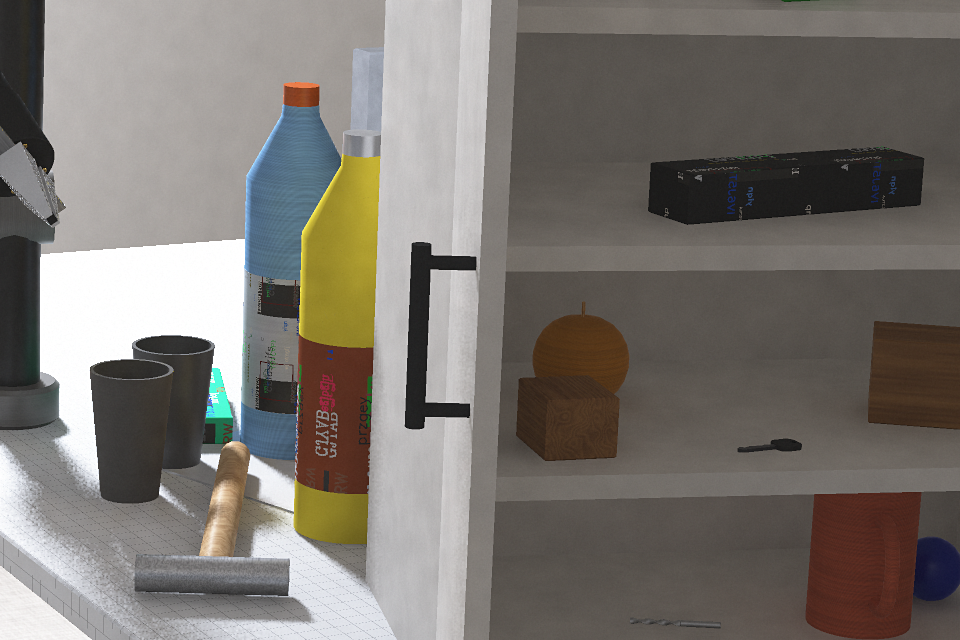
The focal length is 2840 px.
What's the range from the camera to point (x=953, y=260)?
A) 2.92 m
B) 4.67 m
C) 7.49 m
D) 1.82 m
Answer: D)
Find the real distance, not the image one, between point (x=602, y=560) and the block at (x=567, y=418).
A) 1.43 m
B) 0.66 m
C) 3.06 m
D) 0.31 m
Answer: D)
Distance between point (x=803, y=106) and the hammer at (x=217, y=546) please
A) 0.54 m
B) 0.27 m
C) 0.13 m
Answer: A)
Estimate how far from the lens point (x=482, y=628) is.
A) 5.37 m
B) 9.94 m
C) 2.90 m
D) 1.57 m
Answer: D)
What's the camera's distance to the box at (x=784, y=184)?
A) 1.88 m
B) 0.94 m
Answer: A)
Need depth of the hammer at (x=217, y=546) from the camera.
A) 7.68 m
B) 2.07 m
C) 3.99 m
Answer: B)
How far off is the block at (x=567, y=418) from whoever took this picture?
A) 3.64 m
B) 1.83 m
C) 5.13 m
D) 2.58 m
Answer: B)
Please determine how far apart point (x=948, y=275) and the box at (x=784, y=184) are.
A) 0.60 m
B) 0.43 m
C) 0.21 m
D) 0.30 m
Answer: D)
